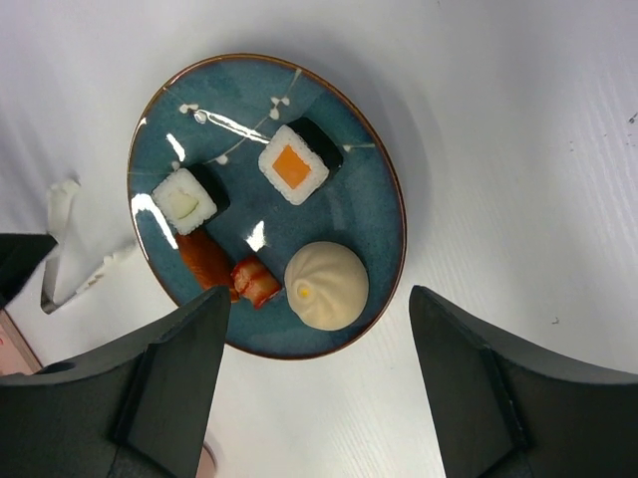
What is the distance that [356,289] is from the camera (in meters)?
0.242

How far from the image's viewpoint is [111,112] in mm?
315

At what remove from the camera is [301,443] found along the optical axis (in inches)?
14.31

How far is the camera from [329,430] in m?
0.344

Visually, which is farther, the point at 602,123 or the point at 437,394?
the point at 602,123

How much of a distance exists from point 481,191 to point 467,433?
169 mm

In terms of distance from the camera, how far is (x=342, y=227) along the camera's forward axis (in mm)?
261

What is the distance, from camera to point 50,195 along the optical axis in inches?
14.85

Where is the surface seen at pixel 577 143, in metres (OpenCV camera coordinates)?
(0.136, -0.053, 0.206)

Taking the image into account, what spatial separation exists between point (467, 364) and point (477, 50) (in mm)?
183

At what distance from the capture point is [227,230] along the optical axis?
0.988 ft

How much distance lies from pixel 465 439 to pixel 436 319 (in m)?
0.034

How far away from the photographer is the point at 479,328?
9.9 cm

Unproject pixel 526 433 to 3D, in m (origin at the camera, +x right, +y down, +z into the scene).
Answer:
(0.035, 0.033, 0.066)

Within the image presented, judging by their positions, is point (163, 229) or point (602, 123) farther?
point (163, 229)

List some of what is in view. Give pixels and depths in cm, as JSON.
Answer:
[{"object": "round bun", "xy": [326, 285], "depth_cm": 23.9}, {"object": "dark teal plate", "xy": [359, 229], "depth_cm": 25.2}]

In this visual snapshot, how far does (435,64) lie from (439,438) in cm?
19.2

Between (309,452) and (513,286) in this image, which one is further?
(309,452)
